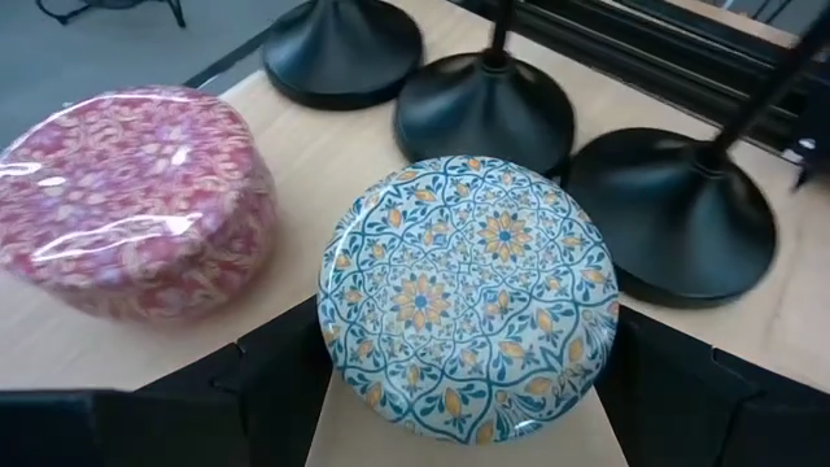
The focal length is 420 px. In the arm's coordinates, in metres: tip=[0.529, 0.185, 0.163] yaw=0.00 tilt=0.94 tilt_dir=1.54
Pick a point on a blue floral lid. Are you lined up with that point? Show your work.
Blue floral lid: pixel (474, 292)
Spot straight below the gripper: (457, 310)
Gap right in the image ≈ 0.000 m
Gap up in the image ≈ -0.007 m (measured in the arm's xy plane; from this camera angle, the point appears above the landing spot)
Image right, in the arm's axes = (cos(yaw), sin(yaw)) = (cos(0.00), sin(0.00)) = (1.000, 0.000)
Image up, in the arm's axes = (-sin(yaw), cos(yaw)) = (0.000, 1.000)
Move = gap right · image right + gap up · image up = 0.000 · (1.000, 0.000) + (-0.007) · (0.000, 1.000) = (0.000, -0.007) m
Goal = tip + move = (0.529, 0.185) + (0.000, -0.007) = (0.529, 0.178) m
Distance to move = √(0.000² + (-0.007)²) = 0.007 m
Lined up (within 0.02 m)? 0.007 < 0.02, so yes
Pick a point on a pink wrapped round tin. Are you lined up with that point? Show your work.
Pink wrapped round tin: pixel (130, 195)
Spot straight below the gripper: (457, 310)
Gap right in the image ≈ -0.080 m
Gap up in the image ≈ 0.018 m
Image right, in the arm's axes = (cos(yaw), sin(yaw)) = (cos(0.00), sin(0.00)) = (1.000, 0.000)
Image up, in the arm's axes = (-sin(yaw), cos(yaw)) = (0.000, 1.000)
Move = gap right · image right + gap up · image up = -0.080 · (1.000, 0.000) + 0.018 · (0.000, 1.000) = (-0.080, 0.018) m
Goal = tip + move = (0.529, 0.185) + (-0.080, 0.018) = (0.449, 0.203) m
Distance to move = √((-0.080)² + 0.018²) = 0.082 m
Lined up (within 0.02 m)? 0.082 ≥ 0.02, so no
